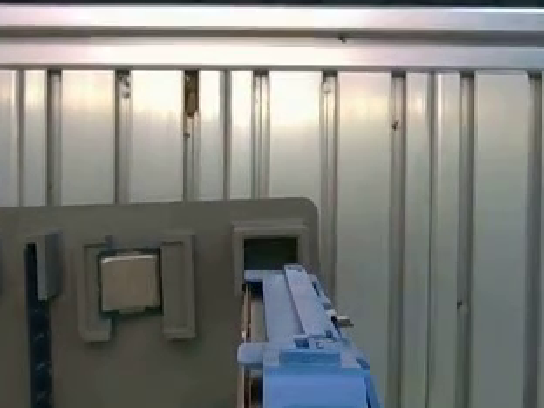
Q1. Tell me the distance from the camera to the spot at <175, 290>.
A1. 38.6 cm

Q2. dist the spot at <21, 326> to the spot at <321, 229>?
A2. 18.1 cm

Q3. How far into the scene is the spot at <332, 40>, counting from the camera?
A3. 39.9 cm

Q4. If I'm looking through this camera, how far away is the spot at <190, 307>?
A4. 38.6 cm

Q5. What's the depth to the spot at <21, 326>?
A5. 39.2 cm

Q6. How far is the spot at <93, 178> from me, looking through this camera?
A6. 39.9 cm

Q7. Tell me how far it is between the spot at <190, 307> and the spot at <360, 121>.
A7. 14.4 cm

